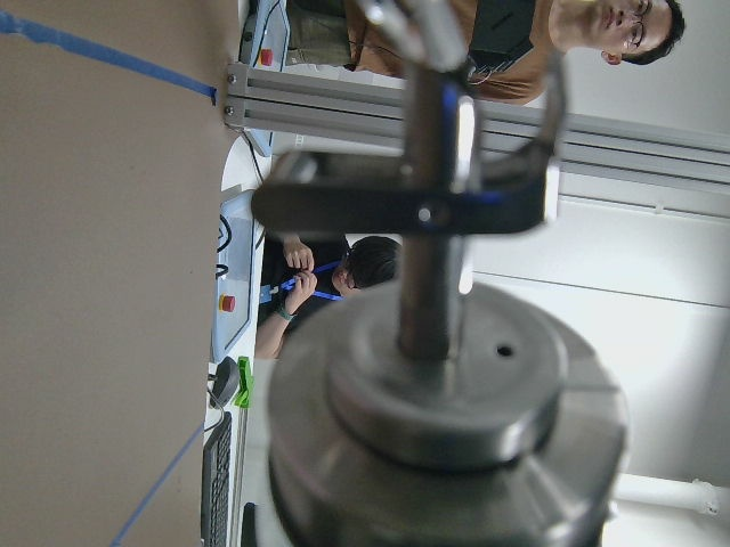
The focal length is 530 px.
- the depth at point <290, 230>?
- 132 millimeters
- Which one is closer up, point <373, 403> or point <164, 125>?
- point <373, 403>
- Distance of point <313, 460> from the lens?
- 126 millimeters
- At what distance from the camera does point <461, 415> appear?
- 122 millimeters
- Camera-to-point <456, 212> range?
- 124 millimeters
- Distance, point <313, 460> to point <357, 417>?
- 15 millimeters
